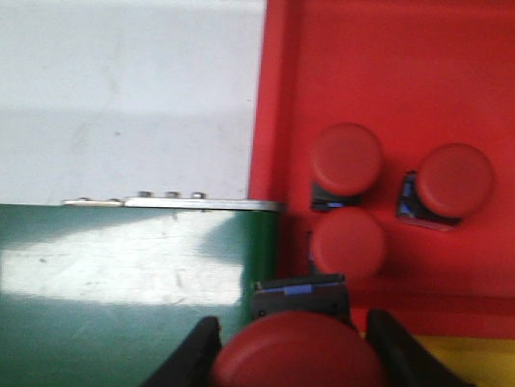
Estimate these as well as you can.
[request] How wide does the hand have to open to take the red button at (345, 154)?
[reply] Just about 0.035 metres.
